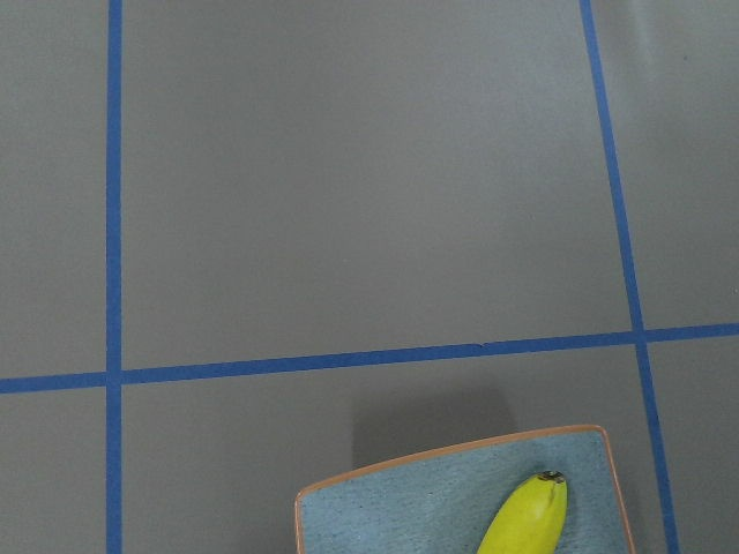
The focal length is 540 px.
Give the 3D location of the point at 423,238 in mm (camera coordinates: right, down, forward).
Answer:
(43, -33, 427)

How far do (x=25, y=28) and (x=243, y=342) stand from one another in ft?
0.976

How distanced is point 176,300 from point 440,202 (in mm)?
218

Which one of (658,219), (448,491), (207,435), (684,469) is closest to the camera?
(448,491)

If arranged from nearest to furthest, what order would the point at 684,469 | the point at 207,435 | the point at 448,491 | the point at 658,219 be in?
the point at 448,491, the point at 207,435, the point at 684,469, the point at 658,219

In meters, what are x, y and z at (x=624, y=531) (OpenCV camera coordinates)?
(0.168, 0.166, 0.352)

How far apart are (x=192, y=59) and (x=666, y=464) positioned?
496 mm

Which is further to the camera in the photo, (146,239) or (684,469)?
(684,469)

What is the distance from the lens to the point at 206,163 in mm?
414

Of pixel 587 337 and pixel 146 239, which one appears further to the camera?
pixel 587 337

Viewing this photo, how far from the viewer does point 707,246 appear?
0.460 m

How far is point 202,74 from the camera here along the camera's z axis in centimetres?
42.5

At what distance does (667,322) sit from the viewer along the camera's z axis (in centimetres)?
44.4

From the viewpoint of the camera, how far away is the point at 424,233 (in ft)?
1.405

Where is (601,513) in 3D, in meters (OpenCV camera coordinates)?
(0.152, 0.154, 0.351)

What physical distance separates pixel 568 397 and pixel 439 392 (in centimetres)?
10.5

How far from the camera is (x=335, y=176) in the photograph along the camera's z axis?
426 mm

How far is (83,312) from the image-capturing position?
384 mm

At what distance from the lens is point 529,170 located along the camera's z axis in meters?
0.450

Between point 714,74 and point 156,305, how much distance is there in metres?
0.527

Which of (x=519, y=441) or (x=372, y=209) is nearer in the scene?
(x=519, y=441)

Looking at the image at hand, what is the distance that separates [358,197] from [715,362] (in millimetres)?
325

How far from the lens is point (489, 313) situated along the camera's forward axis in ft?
1.392
